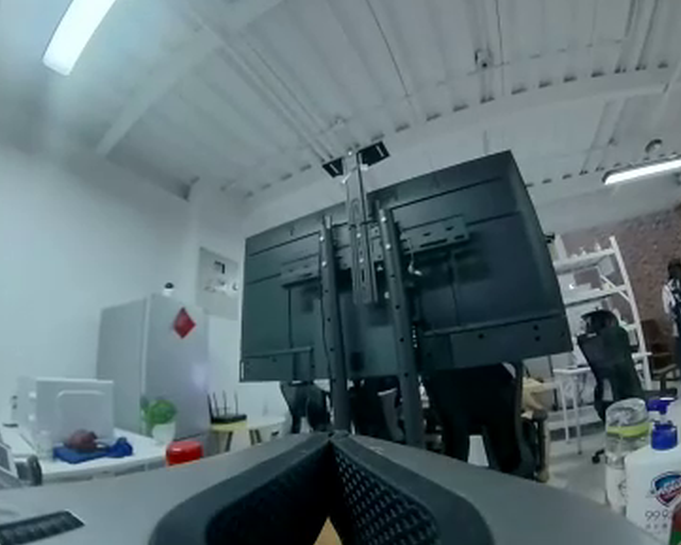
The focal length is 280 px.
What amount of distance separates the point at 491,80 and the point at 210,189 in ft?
9.229

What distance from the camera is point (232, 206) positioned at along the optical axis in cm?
303.1

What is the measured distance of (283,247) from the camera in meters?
1.267

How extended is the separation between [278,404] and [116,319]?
1.792 metres

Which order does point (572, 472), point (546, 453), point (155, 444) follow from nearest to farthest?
point (155, 444) < point (546, 453) < point (572, 472)

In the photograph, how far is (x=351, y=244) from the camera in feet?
3.210

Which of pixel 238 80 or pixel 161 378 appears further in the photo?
pixel 238 80

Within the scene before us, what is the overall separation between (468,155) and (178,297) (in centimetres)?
322.4

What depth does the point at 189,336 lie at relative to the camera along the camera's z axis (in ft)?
5.677

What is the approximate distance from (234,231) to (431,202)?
2.439 m

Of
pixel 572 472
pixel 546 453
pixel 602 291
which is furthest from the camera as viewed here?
pixel 602 291

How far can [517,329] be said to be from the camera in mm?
726

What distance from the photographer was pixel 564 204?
338.7cm

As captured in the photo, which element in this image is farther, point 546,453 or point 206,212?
point 206,212

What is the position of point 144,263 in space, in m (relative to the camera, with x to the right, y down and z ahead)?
(-1.665, -0.098, 2.143)

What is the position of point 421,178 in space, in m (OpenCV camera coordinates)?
(0.313, -0.368, 1.062)

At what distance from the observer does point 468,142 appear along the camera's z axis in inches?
104.39

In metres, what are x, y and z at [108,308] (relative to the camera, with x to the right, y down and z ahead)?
(-1.601, 0.227, 1.633)

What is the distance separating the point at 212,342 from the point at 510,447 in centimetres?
230.9

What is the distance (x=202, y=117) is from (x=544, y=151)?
3513 mm

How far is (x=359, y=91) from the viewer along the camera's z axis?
2.049 metres

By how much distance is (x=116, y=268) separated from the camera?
1.922 meters

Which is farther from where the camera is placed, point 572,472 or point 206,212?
point 206,212
